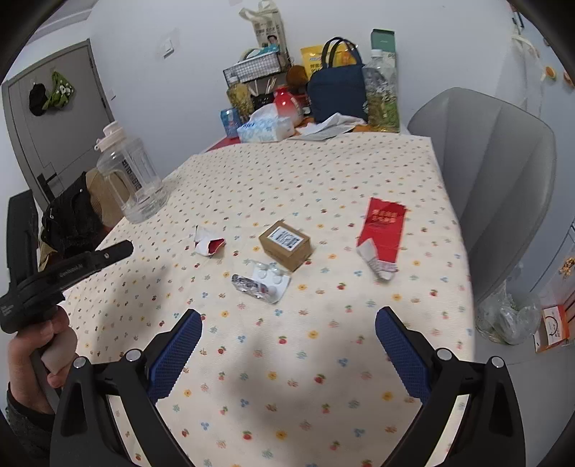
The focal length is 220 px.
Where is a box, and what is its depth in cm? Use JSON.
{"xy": [282, 242], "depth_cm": 22.0}
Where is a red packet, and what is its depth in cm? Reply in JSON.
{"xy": [386, 231], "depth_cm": 22.9}
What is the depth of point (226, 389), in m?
0.15
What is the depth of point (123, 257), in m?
0.20
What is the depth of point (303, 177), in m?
0.36
